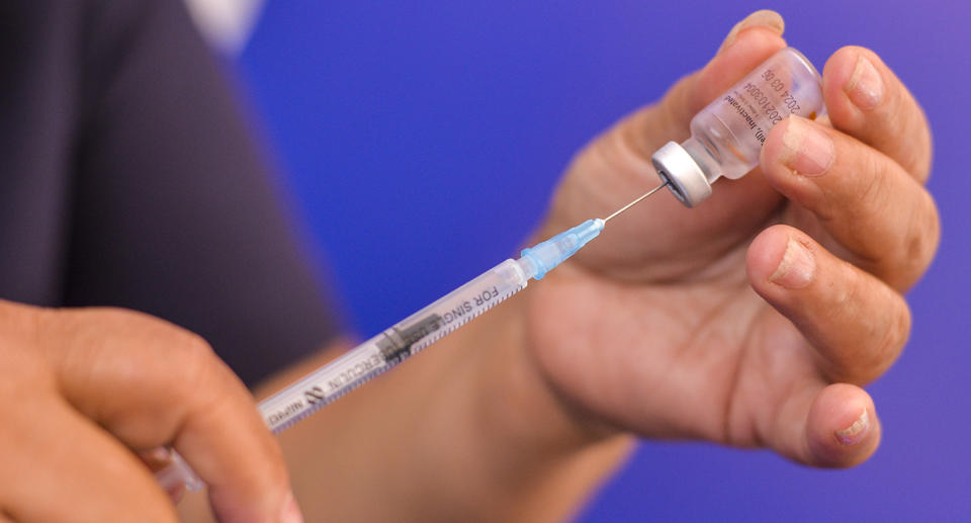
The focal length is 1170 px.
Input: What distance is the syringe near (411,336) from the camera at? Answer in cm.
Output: approximately 23.0 cm
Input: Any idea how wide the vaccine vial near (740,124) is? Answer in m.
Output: approximately 0.013 m
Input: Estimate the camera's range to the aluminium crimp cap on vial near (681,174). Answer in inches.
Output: approximately 8.7 in
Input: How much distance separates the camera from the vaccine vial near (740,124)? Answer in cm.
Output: approximately 22.3 cm
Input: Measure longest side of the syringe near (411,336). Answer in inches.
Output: approximately 4.5 in
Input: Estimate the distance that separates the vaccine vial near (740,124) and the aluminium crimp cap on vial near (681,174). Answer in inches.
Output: approximately 0.6 in
